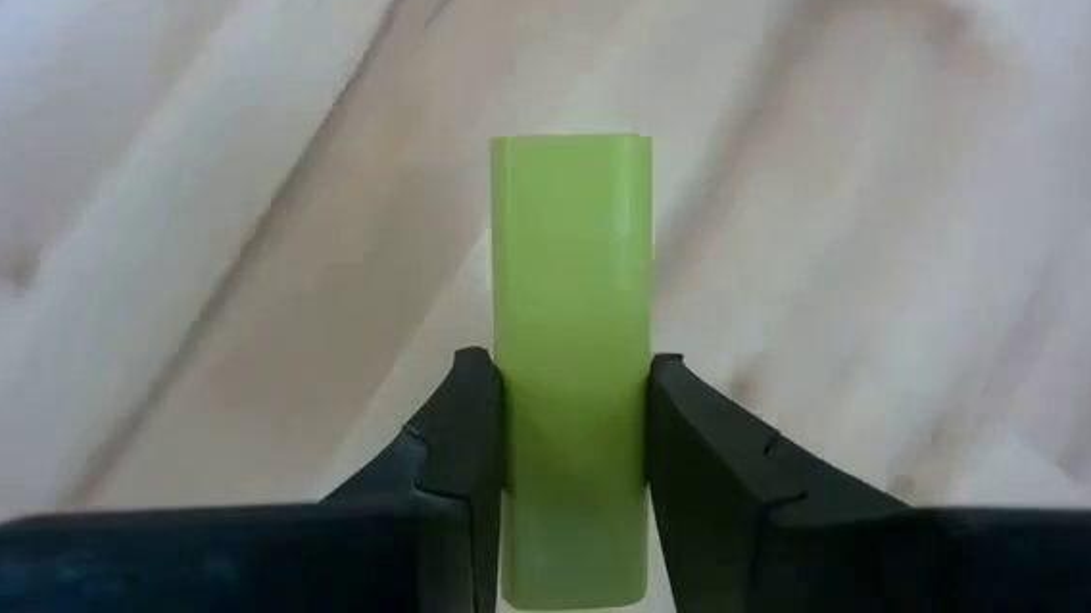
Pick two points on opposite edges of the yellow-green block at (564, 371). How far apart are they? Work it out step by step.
Real span ≈ 2.2 cm
Endpoints: (502, 371), (646, 371)
Apparent span = 646 - 502 = 144 px
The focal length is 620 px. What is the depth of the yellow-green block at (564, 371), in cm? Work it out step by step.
Depth = focal length × real span / apparent span = 620 × 2.2 / 144 = 9.5 cm
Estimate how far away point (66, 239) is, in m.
0.155
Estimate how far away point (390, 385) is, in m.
0.170
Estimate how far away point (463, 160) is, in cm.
17.4
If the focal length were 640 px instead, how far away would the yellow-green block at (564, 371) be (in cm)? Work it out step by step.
Depth = focal length × real span / apparent span = 640 × 2.2 / 144 = 9.8 cm
